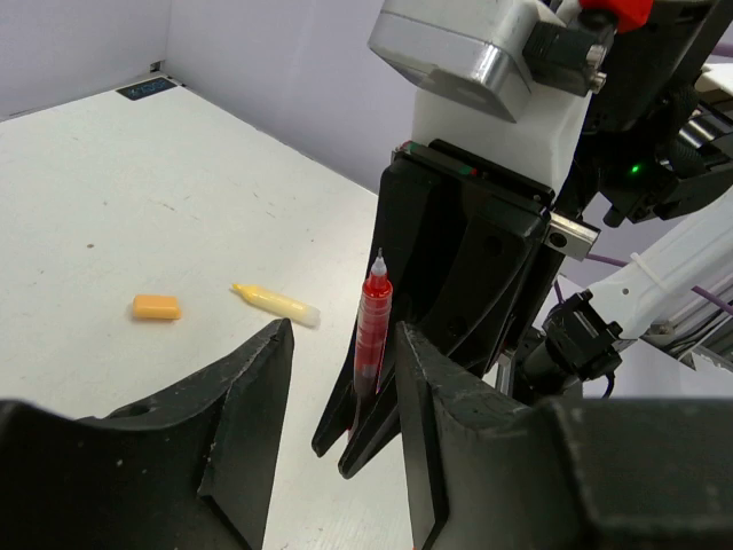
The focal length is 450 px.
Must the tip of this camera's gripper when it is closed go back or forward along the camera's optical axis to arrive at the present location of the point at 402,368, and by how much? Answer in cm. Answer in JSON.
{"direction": "back", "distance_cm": 3.3}

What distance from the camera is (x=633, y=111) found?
180mm

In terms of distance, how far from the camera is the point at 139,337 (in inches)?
16.79

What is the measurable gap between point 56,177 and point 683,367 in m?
0.989

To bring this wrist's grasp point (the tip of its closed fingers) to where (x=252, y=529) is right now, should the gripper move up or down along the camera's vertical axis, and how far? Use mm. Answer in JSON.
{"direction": "down", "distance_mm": 37}

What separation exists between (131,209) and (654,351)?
0.844 m

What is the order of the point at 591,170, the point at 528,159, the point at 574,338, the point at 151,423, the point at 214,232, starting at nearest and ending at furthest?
the point at 151,423 < the point at 528,159 < the point at 591,170 < the point at 574,338 < the point at 214,232

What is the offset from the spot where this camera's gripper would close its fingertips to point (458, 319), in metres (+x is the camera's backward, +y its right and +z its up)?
(-0.013, 0.042, 0.002)

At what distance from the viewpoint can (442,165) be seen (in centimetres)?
15.6

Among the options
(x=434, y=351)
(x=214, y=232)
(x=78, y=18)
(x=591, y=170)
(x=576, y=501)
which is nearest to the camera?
(x=576, y=501)

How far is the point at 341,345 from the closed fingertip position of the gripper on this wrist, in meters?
0.372

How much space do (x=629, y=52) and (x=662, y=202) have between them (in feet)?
0.317

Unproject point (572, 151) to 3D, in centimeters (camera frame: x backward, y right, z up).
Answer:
(-14.8, 7.1, 4.2)

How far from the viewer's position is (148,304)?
1.429ft

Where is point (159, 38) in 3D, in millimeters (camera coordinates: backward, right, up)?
(-781, -348, 422)

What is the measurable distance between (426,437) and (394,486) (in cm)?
38.8

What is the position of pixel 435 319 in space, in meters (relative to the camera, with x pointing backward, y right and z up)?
(-0.166, 0.029, -0.015)

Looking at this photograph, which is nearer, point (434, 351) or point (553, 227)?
point (434, 351)

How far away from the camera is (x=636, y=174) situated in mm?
228

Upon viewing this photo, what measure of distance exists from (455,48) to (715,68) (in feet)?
0.789

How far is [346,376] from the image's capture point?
7.16 inches

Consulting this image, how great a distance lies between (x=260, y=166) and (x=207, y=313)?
30.9cm

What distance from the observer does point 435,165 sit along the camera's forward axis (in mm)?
156

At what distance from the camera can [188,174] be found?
0.620m

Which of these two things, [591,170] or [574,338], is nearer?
[591,170]

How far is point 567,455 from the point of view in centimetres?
3.2
